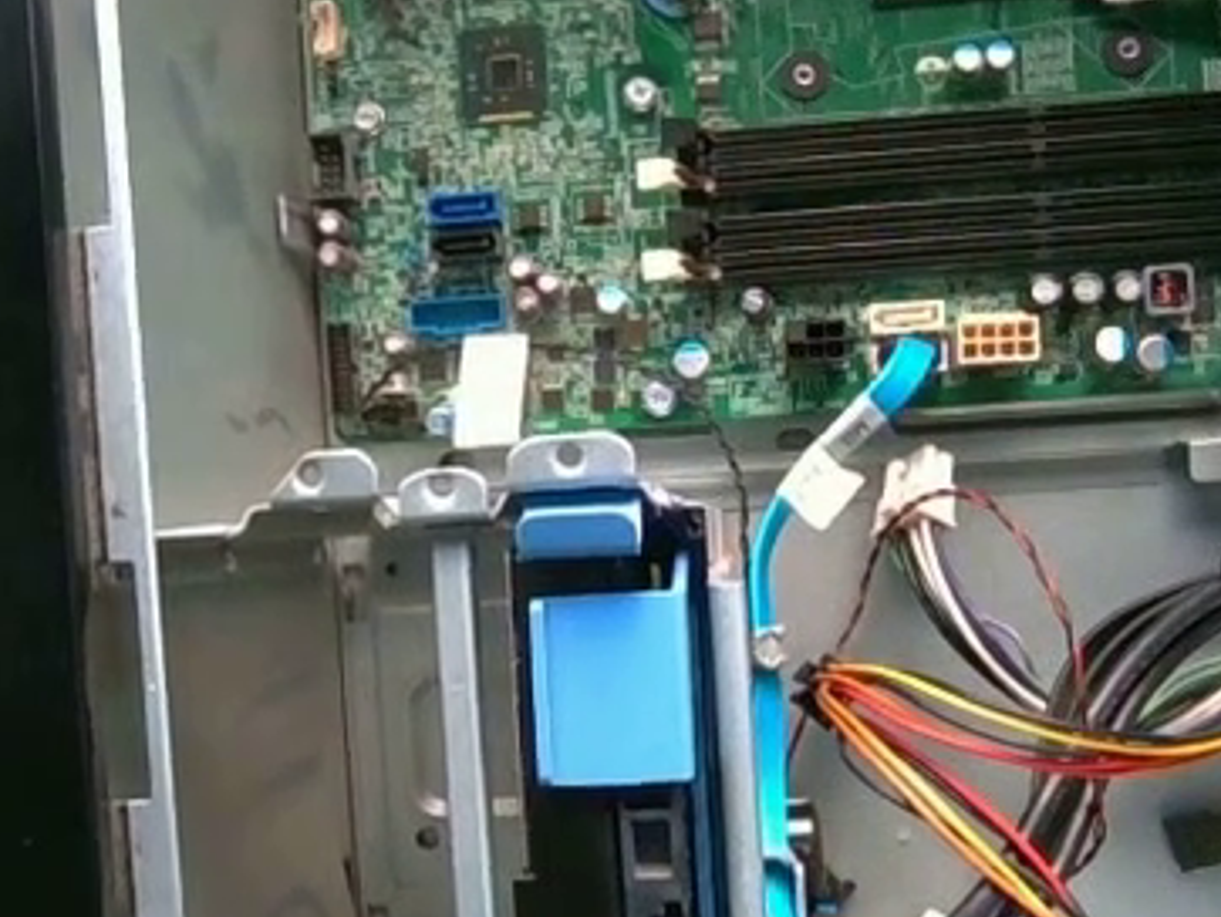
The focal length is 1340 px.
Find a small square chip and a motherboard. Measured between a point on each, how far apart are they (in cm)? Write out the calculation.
Small square chip: pixel (500, 55), depth ≈ 32.2 cm
Motherboard: pixel (720, 52), depth ≈ 31.8 cm
Difference in the image plane ≈ 5.3 cm
Depth difference = 32.2 - 31.8 = 0.4 cm
Straight-line distance = √(difference in the image plane² + depth difference²) = √(5.3² + 0.4²) = 5.3 cm
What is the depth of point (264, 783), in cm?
28.1
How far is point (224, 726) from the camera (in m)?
0.26
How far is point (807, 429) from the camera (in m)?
0.33
